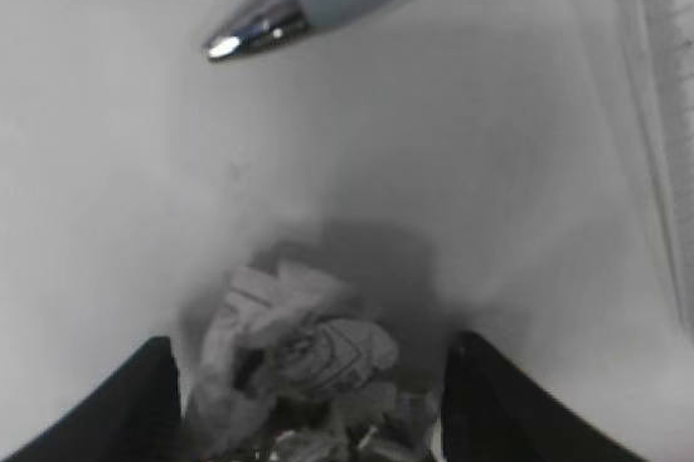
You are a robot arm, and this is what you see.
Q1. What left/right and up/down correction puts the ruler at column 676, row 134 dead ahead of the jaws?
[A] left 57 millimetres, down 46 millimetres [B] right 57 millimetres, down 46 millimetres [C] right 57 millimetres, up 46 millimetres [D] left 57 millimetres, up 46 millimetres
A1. C

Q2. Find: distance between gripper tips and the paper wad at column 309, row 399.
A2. 18 millimetres.

